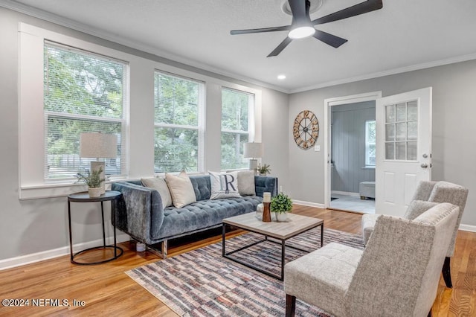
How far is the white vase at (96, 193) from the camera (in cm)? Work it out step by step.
Edge pixels: (88, 192), (102, 192)
True size: about 14.8 cm
Apparent size = 102 - 88 = 14 px
Focal length: about 260 px
Depth = focal length * true size / apparent size = 260 * 14.8 / 14 = 274.9 cm
